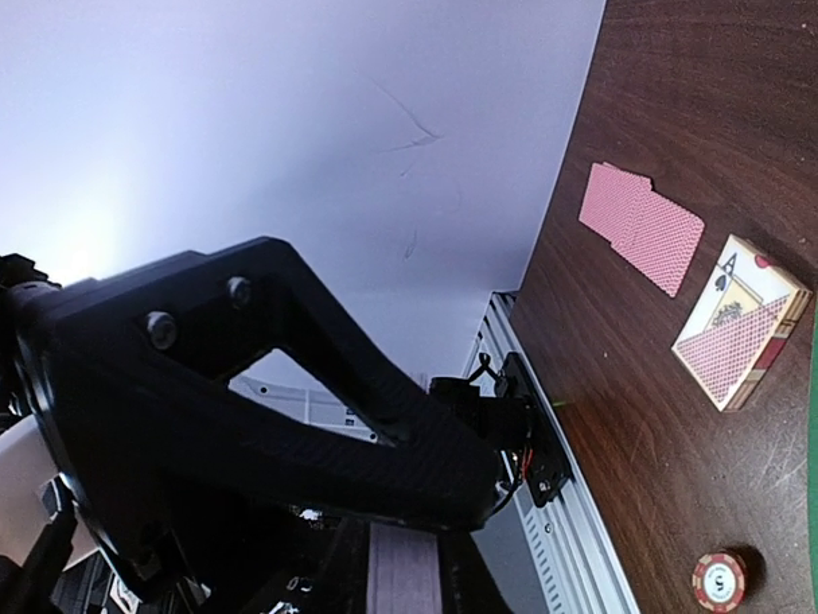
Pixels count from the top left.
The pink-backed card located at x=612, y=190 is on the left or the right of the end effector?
Right.
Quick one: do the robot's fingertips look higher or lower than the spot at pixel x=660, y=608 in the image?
Higher.
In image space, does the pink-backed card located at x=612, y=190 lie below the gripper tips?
No.
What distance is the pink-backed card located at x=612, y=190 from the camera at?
Roughly 39.5cm.
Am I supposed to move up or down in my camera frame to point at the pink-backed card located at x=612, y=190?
Up.
